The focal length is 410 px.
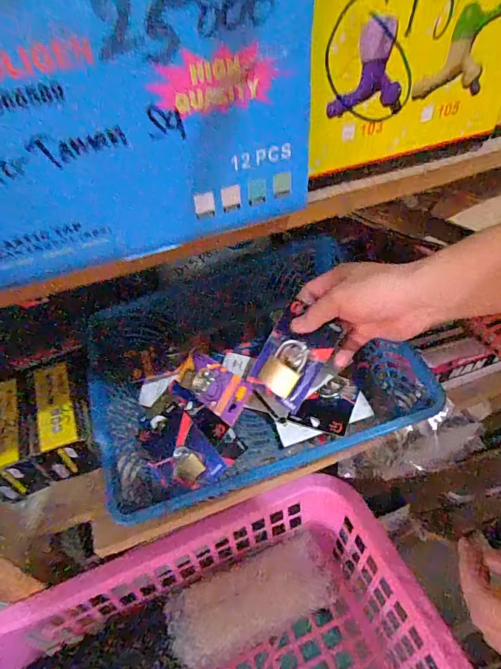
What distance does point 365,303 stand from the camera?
1.040ft

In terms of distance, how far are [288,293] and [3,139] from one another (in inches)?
13.37

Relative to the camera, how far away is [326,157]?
0.253 meters

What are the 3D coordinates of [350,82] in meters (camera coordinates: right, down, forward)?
(0.054, -0.137, 0.224)

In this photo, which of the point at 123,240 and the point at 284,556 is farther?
the point at 284,556

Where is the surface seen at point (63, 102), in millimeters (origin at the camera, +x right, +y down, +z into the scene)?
(-75, -93, 166)

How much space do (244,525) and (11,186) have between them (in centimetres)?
39.8

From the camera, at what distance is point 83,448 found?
399 mm

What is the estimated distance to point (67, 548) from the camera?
40.3 centimetres

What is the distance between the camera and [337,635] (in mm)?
460

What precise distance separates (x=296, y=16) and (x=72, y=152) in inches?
4.53

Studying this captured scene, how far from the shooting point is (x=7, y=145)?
0.551 ft

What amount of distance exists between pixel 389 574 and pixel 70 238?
1.328ft

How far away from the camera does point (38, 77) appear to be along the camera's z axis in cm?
15.7

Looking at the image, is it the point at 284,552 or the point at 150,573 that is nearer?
the point at 150,573

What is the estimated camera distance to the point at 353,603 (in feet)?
1.547

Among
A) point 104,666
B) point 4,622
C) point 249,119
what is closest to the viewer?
point 249,119

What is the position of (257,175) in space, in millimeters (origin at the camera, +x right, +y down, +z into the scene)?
(4, -85, 220)

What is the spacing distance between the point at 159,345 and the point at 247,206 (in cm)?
27.4

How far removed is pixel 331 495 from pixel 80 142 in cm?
41.2

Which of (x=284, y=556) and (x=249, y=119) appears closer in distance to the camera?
(x=249, y=119)

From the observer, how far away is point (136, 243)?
22.0 cm

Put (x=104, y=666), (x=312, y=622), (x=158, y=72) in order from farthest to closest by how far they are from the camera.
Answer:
(x=312, y=622)
(x=104, y=666)
(x=158, y=72)
